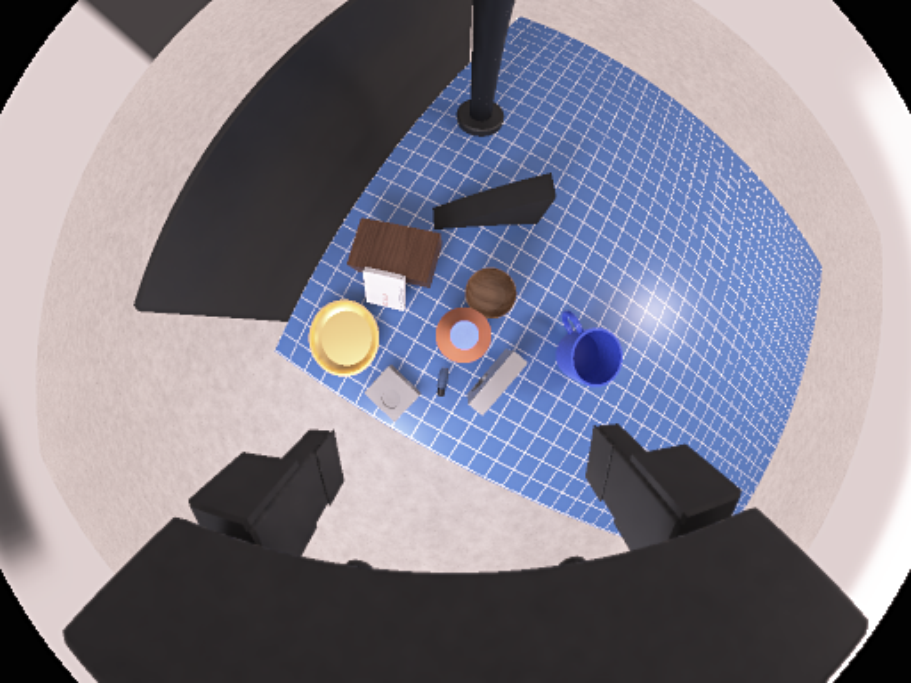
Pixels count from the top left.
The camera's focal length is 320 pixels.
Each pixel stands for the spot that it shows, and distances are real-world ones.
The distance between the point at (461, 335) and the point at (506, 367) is 5 inches.
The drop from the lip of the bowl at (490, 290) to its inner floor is 1 inch.
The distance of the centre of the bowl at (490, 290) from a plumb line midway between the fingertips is 5 inches.
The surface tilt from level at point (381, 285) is 56 degrees.
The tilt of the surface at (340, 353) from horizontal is 1 degree.
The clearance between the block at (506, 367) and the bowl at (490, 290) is 2 inches.
